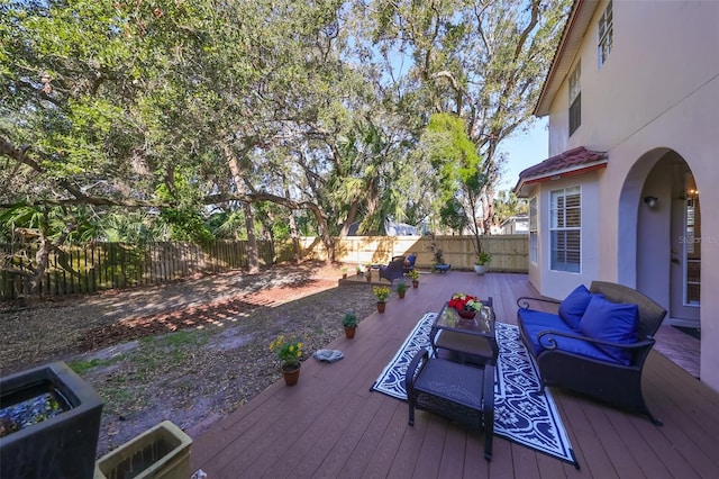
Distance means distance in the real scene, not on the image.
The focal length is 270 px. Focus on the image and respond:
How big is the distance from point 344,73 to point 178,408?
1019cm

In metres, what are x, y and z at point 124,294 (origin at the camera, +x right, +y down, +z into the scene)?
(-6.47, 1.50, 7.36)

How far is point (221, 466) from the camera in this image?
1.68m

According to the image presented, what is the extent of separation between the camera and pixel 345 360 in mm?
3057

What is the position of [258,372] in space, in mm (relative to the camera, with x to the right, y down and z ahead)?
(-1109, 1468, 2953)

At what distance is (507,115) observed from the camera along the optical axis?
11375mm

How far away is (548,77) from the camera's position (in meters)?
6.26

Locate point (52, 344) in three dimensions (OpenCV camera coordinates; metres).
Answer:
(-4.63, 1.58, 4.04)

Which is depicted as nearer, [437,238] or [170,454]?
[170,454]

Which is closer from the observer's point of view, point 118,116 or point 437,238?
point 118,116

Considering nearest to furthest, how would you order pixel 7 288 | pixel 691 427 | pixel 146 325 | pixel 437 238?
1. pixel 691 427
2. pixel 146 325
3. pixel 7 288
4. pixel 437 238

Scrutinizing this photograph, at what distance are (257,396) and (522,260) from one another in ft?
30.8

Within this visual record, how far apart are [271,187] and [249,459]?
13160 mm

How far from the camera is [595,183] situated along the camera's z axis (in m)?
4.66

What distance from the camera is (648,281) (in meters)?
4.00

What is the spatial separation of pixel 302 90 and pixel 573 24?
617 cm

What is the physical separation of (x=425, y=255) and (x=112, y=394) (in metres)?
9.68

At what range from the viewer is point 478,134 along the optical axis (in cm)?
1213

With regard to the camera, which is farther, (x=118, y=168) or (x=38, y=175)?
(x=118, y=168)

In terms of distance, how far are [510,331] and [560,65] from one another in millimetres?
5918

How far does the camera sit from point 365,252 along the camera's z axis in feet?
39.6

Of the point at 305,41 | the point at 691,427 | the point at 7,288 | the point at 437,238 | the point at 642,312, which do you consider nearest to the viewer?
the point at 691,427

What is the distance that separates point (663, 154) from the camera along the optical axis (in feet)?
11.1
